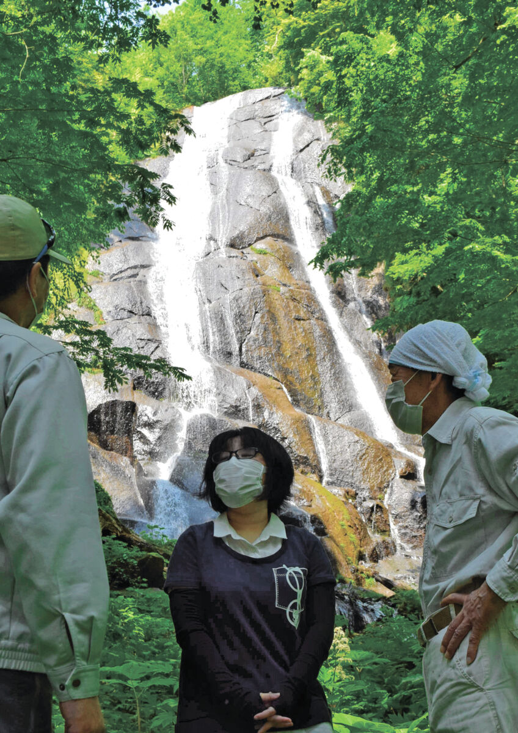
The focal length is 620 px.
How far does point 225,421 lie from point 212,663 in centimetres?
1310

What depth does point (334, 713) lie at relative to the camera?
2.48 metres

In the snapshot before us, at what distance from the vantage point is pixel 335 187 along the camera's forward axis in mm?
27234

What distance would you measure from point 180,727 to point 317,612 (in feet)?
2.04

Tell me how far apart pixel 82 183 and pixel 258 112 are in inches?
995

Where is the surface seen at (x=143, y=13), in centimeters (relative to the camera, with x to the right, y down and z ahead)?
(-133, -407, 720)

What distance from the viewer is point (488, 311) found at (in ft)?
28.2

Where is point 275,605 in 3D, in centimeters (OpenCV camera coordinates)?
(6, 88, 232)

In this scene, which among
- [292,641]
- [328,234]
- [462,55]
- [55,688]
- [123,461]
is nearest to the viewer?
[55,688]

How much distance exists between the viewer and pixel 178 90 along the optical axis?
128 ft

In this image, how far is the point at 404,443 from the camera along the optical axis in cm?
1767

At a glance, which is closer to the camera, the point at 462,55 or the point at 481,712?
the point at 481,712

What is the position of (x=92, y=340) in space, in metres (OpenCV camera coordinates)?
(-1.96, -0.31, 7.37)

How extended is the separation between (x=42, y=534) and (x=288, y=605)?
1177mm

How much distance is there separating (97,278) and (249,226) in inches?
238

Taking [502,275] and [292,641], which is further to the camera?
[502,275]

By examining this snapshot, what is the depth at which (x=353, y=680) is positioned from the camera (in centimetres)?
409

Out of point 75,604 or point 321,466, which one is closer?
point 75,604

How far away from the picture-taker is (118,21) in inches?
283

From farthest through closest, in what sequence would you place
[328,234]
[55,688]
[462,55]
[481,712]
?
[328,234] > [462,55] > [481,712] > [55,688]

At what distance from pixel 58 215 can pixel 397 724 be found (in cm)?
589

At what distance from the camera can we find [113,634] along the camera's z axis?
4930mm

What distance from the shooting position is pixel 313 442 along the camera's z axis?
15477 mm
